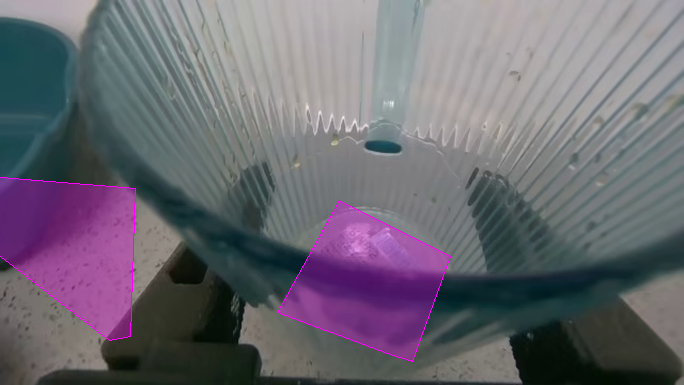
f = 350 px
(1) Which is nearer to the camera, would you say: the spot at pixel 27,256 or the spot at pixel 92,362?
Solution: the spot at pixel 92,362
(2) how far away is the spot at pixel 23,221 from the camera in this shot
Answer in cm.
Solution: about 20.1 centimeters
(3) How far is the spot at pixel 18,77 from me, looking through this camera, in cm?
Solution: about 27.1 centimeters
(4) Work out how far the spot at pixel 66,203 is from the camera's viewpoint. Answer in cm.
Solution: about 25.7 centimeters
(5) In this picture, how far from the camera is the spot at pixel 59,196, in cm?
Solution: about 24.5 centimeters
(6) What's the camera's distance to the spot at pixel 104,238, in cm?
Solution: about 24.5 centimeters
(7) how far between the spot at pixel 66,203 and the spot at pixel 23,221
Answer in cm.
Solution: about 6.0 centimeters
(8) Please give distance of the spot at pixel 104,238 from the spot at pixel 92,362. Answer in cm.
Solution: about 8.6 centimeters
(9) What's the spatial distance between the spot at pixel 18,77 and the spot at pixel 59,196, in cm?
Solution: about 11.1 centimeters
